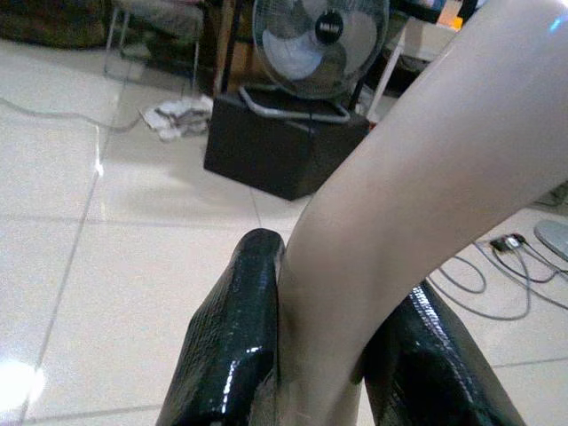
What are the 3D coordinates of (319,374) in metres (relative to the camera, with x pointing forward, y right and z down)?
(0.068, 0.007, 0.032)

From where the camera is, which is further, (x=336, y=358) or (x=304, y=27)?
(x=304, y=27)

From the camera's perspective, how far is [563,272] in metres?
1.41

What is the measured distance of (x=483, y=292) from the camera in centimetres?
118.5

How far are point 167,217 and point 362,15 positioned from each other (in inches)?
33.14

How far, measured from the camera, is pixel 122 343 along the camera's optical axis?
763 mm

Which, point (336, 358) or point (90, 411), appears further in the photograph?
point (90, 411)

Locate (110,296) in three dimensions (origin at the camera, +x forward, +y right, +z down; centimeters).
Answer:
(83.2, -40.3, 20.3)

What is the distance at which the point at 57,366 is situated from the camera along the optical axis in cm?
70.1

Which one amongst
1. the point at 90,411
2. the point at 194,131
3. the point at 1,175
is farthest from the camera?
the point at 194,131

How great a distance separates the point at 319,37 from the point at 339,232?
1.13 metres

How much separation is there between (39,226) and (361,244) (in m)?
1.08

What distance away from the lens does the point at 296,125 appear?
114.3cm

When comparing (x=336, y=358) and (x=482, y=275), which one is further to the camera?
(x=482, y=275)

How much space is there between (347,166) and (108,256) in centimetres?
97.1

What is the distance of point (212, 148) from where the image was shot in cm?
125.6

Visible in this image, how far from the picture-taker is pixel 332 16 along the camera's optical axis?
103.8 cm

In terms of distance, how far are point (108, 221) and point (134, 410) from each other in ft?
1.69

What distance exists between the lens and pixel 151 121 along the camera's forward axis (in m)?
1.45

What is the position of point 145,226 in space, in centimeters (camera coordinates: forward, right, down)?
(101.7, -39.3, 4.8)

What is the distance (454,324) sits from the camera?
2.37 inches

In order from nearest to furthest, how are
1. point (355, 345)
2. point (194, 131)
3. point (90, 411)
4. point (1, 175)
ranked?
point (355, 345) < point (90, 411) < point (1, 175) < point (194, 131)

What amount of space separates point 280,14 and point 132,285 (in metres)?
0.84
